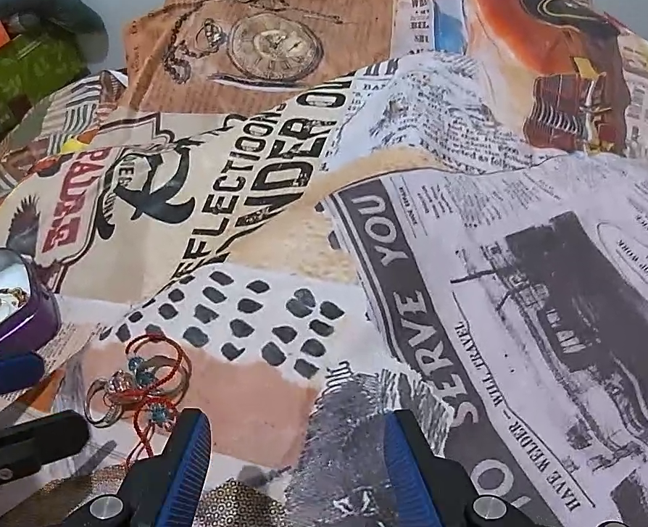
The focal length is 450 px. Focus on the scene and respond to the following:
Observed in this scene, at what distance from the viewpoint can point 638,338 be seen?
173mm

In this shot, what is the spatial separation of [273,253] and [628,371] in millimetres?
176

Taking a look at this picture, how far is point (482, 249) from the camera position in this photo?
223 mm

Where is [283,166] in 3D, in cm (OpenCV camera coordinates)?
(-2.8, -6.8, 30.9)

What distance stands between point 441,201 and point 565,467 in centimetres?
14.7

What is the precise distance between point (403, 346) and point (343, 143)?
18.4cm

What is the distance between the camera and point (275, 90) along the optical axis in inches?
21.11

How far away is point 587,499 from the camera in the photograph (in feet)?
0.386

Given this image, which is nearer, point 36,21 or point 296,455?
point 296,455

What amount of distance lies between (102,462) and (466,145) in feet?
0.940

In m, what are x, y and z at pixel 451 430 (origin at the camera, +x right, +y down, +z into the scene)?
(0.049, 0.061, 0.154)

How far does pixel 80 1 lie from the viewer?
126.7cm

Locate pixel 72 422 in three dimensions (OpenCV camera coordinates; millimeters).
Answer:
(-93, 57, 139)

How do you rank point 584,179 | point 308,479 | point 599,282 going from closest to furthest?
point 308,479 → point 599,282 → point 584,179

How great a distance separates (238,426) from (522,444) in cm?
10.8

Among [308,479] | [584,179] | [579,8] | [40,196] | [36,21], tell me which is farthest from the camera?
[36,21]

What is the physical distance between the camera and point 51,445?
0.132 meters

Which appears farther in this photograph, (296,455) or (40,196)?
(40,196)

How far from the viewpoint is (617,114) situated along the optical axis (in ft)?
1.294

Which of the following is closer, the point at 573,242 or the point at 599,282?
the point at 599,282

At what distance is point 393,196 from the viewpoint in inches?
9.03

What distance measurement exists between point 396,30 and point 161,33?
34.3 cm

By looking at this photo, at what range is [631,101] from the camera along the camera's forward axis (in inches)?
15.71
